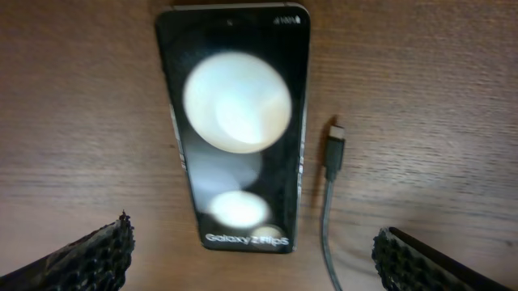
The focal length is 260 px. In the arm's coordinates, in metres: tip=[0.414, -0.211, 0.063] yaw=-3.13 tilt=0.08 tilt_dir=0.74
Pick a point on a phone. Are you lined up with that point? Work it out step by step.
Phone: at (235, 47)
Where the gripper would land: (264, 151)
Error right in the picture ≈ -0.014 m
Error up in the picture ≈ 0.056 m
Picture right, in the arm's axes = (cos(yaw), sin(yaw)) = (cos(-3.13), sin(-3.13)) = (-1.000, -0.012)
Picture up, in the arm's axes = (-sin(yaw), cos(yaw)) = (0.012, -1.000)
Move = error right × picture right + error up × picture up = -0.014 × (-1.000, -0.012) + 0.056 × (0.012, -1.000) = (0.015, -0.056) m
Target = tip + move = (0.414, -0.211) + (0.015, -0.056) = (0.429, -0.267) m
Distance to move = √(0.015² + (-0.056)²) = 0.058 m
Lined up (within 0.02 m)? 0.058 ≥ 0.02, so no
